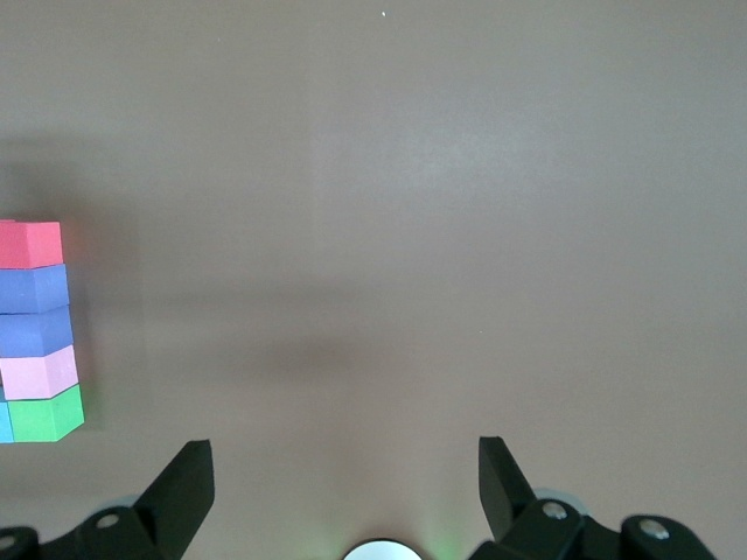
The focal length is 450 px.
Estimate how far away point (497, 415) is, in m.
0.68
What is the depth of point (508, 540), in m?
0.09
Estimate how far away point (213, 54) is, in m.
0.60
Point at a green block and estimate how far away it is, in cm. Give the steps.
Position in the image: (48, 419)
Edge pixels: (43, 399), (53, 441)
Size in pixels = sqrt((53 - 43)**2 + (441 - 399)**2) = 43 px
Real size ~ 6.2 cm
Depth = focal length * real size / size in pixels = 450 * 6.2 / 43 = 64.9 cm
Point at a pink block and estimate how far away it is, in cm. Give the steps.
Position in the image: (29, 378)
Edge pixels: (36, 357), (43, 398)
Size in pixels = sqrt((43 - 36)**2 + (398 - 357)**2) = 42 px
Real size ~ 5.9 cm
Depth = focal length * real size / size in pixels = 450 * 5.9 / 42 = 63.2 cm
